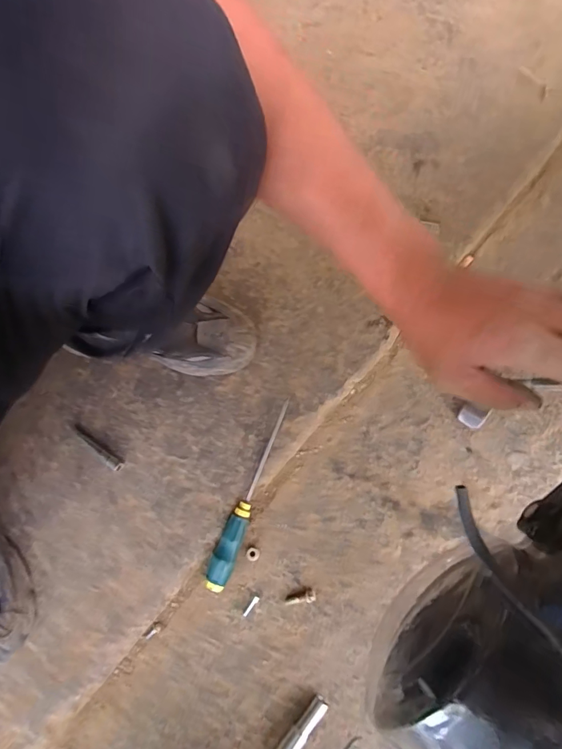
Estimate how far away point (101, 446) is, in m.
0.569
